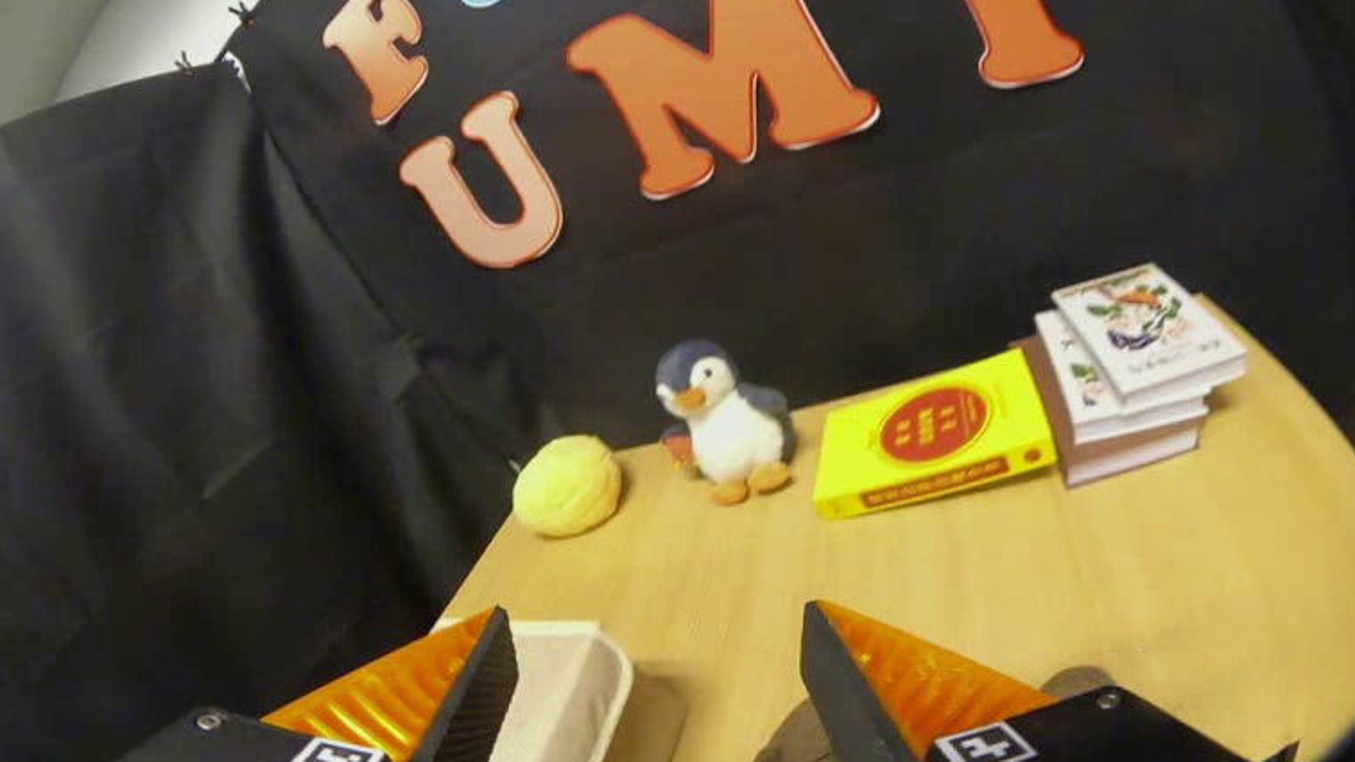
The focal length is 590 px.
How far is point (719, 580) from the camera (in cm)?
63.6
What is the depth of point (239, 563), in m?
0.803
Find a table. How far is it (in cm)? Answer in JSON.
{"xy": [1096, 585], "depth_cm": 36.6}
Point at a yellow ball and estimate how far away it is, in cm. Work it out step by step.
Location: (567, 484)
Edge pixels: (515, 486), (622, 486)
Size in the image = 622 − 515 = 107 px
Physical size ≈ 15.7 cm
Distance = focal length × physical size ÷ size in the image = 590 × 15.7 ÷ 107 = 86.6 cm
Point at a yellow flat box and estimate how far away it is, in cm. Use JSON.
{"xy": [934, 432], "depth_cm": 59.6}
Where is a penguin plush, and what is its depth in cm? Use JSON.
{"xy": [724, 420], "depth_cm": 74.9}
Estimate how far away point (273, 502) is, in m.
0.909
